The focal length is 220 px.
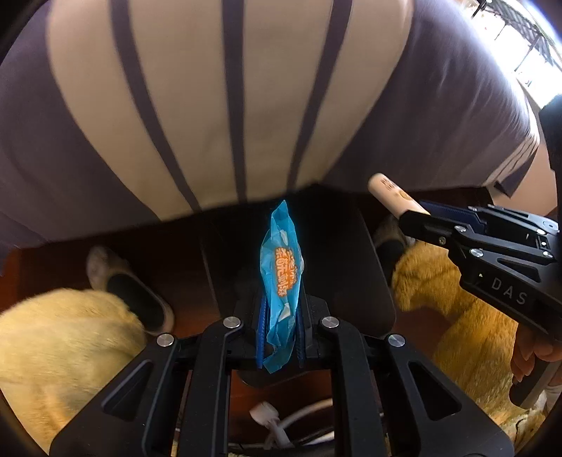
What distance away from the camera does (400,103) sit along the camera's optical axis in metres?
0.13

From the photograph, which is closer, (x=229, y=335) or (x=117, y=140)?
(x=229, y=335)

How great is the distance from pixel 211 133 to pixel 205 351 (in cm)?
12.6

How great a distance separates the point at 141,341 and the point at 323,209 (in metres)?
0.32

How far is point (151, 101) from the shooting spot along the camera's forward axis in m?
0.09

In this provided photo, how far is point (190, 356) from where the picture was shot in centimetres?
6.1

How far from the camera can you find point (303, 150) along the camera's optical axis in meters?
0.17

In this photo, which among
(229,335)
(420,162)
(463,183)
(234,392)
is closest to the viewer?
(229,335)

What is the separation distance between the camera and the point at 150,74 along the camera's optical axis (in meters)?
0.07

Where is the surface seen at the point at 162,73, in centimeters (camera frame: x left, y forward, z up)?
(6.0, 7.6, 7.7)

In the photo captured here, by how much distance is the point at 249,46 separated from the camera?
78 millimetres

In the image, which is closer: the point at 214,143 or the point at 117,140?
the point at 117,140

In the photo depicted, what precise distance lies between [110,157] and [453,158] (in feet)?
1.19

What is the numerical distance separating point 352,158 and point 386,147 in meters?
0.04

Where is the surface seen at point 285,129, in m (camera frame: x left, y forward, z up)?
(-0.002, 0.145, 0.070)

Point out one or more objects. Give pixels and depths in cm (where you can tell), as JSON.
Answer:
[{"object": "dark bin", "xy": [337, 253]}, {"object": "tube", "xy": [393, 197], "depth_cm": 14.6}, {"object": "blue wrapper", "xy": [282, 278], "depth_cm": 10.0}, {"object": "grey slipper", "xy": [130, 288], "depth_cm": 30.8}, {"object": "bed", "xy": [176, 105], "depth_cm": 9.8}]

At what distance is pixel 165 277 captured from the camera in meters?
0.39

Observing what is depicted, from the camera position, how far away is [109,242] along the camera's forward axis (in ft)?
1.22
